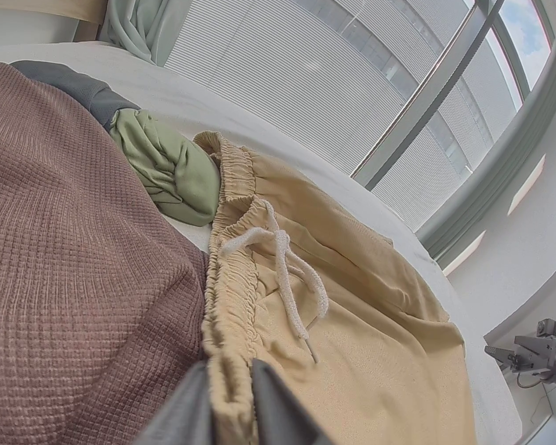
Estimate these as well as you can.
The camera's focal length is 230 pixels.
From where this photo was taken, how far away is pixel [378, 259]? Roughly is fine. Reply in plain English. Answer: In this image, the depth of pixel [378, 259] is roughly 0.23 metres.
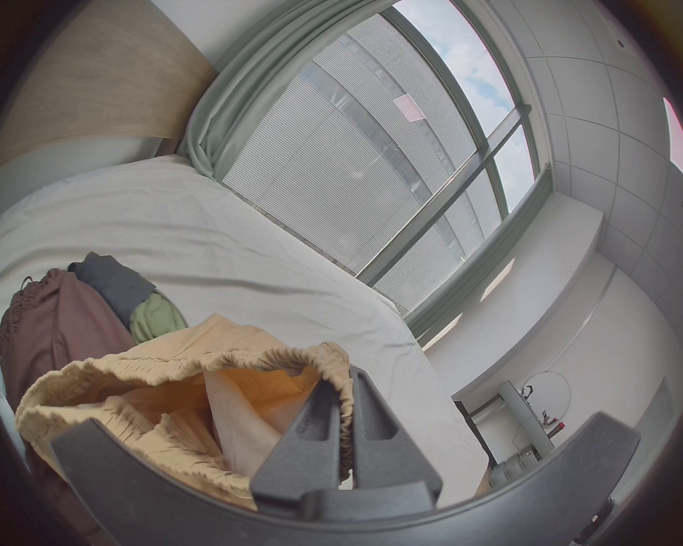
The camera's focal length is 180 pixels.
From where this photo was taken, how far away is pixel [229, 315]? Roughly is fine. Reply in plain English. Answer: In this image, the depth of pixel [229, 315] is roughly 0.37 metres.
